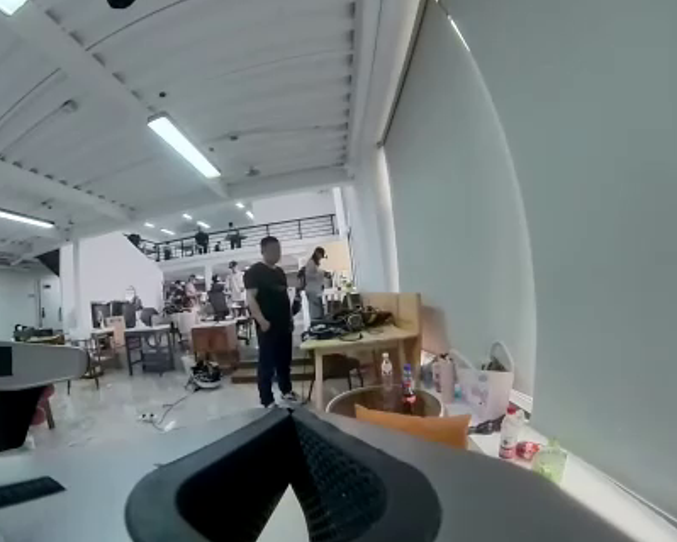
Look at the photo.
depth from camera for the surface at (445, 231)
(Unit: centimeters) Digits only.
157.8
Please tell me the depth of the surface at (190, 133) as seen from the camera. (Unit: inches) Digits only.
84.7
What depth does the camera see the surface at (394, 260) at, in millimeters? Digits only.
2496
